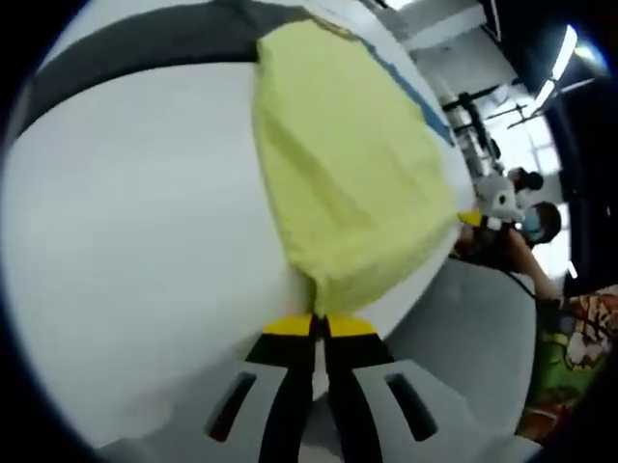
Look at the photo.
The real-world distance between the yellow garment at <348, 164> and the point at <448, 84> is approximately four hundred seventy-two centimetres.
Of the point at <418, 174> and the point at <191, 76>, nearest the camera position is the point at <191, 76>.
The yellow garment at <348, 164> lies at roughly sixteen centimetres from the camera.
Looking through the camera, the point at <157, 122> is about eight centimetres away.
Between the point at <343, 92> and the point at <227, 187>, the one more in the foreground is the point at <227, 187>.
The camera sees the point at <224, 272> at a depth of ten centimetres.
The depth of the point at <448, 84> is two hundred eighty centimetres.
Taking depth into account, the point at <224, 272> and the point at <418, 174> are twenty-six centimetres apart.
